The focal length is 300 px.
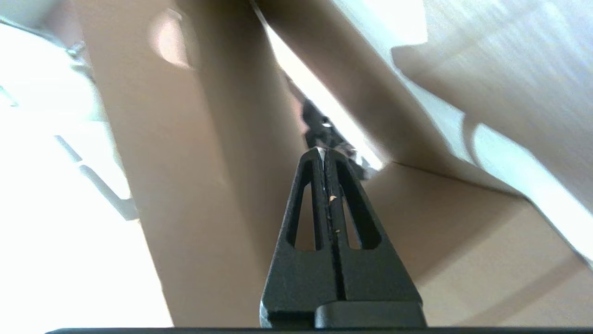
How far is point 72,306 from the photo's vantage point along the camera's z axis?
5.018 feet

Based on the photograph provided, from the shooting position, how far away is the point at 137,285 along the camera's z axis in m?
1.565

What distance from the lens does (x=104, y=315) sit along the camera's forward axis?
1.529 m

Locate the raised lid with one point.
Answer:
(185, 185)

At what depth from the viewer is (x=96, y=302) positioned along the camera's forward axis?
1.541 m

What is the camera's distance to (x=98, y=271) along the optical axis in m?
1.584

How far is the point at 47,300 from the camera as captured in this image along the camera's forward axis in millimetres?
1525

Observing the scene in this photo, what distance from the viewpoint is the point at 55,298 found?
60.33 inches
